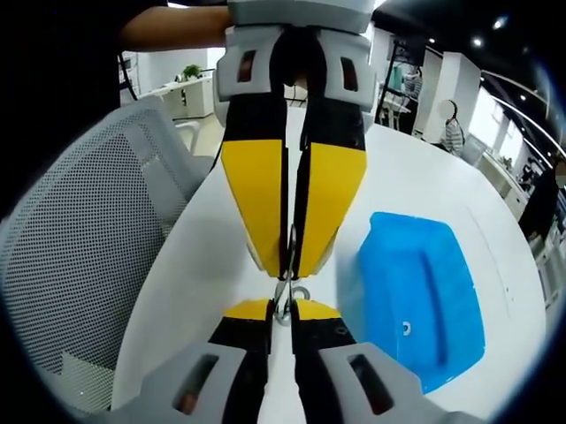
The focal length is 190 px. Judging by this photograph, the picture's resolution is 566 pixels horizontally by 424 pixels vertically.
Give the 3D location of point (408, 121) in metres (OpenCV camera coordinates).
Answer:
(1.546, -1.188, 1.738)

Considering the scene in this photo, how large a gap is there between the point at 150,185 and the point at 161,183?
0.060ft

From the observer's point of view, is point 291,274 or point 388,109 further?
point 388,109

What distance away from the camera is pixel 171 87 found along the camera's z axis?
2.04m

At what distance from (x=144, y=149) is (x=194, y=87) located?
3395mm

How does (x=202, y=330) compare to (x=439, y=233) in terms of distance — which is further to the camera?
(x=439, y=233)

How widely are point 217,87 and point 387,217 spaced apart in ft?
0.57

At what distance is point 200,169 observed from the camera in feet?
0.90

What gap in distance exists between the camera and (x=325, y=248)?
0.201 feet

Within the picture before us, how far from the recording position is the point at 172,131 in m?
0.21

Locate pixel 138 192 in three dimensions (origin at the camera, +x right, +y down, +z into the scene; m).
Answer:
(-0.180, -0.030, 0.178)

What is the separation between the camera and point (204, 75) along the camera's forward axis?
9.292 ft

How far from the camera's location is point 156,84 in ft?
7.58

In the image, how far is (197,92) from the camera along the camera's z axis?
2.46 metres

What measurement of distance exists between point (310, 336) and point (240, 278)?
0.364 feet

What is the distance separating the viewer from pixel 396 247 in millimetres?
190

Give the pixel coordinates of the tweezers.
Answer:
(283, 292)

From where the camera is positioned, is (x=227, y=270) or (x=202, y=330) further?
(x=227, y=270)
